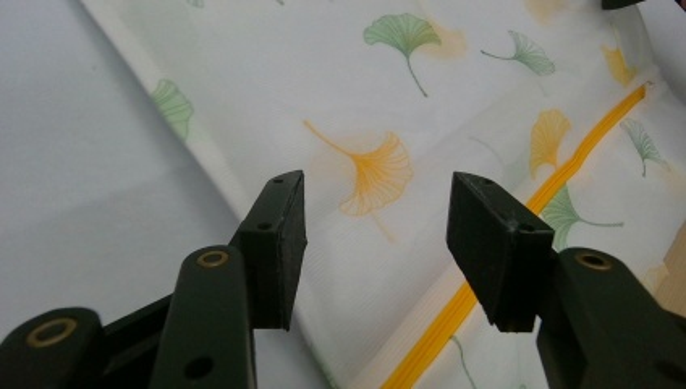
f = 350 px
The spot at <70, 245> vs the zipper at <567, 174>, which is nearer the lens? The spot at <70, 245> is in front.
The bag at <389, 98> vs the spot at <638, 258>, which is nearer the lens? The bag at <389, 98> is in front.
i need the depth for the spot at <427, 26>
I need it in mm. It's 239mm away.
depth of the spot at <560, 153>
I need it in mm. 244mm or so.
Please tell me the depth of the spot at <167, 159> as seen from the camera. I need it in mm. Maybe 152mm.
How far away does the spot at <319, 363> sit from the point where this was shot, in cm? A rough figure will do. Somewhere near 15cm.
